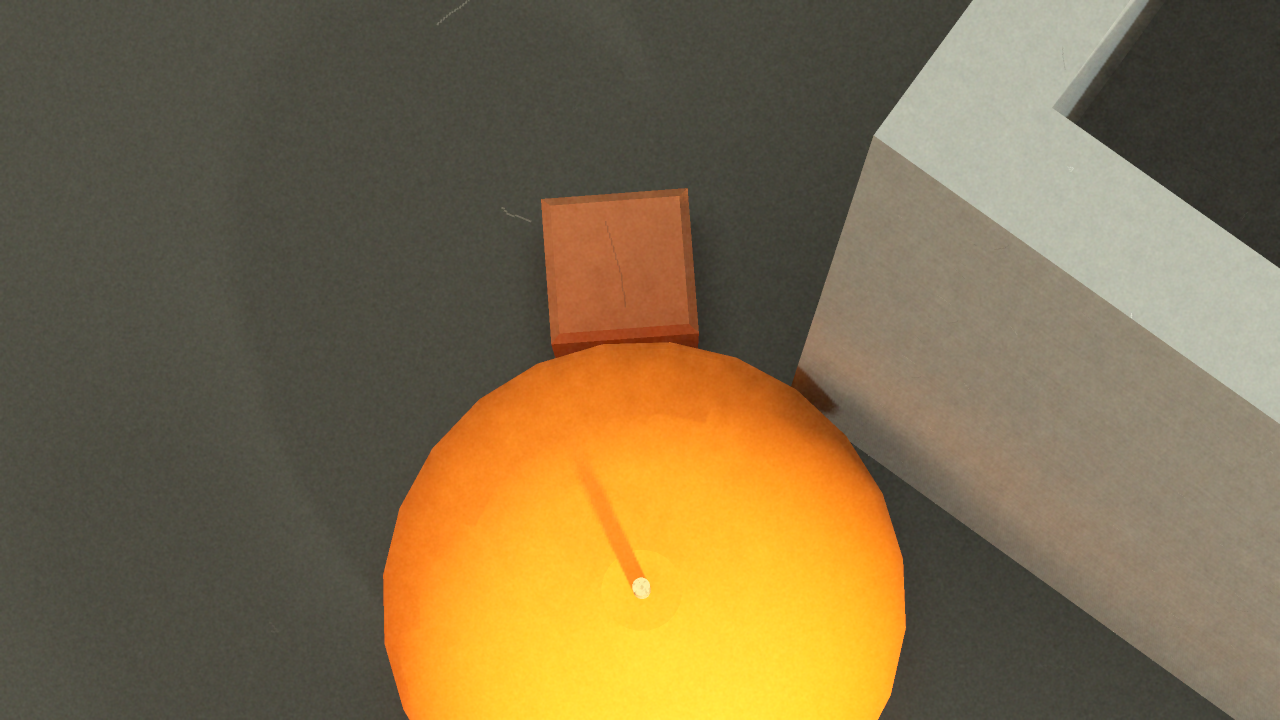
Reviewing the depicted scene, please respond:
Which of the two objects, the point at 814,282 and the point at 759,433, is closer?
the point at 759,433

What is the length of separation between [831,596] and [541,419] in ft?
0.164

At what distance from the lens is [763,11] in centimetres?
52.1

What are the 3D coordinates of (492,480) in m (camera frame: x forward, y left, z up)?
(0.445, 0.022, -0.018)

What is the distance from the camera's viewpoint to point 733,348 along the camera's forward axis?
0.514 meters

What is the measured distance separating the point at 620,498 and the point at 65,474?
0.120 metres

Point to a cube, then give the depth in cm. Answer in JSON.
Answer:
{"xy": [620, 270], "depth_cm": 49.1}

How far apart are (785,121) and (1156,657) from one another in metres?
0.110

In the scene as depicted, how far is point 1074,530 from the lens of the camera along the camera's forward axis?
0.435 metres

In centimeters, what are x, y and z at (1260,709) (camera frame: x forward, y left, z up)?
(47.4, -9.7, -5.5)

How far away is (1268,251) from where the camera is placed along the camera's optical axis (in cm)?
51.2

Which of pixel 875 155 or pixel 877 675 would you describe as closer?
pixel 875 155

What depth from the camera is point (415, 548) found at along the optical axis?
17.82 inches

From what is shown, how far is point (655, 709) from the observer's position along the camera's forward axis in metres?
0.434

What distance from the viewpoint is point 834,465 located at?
0.453 metres

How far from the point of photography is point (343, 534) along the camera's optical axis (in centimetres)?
51.0

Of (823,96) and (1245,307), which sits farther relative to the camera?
(823,96)
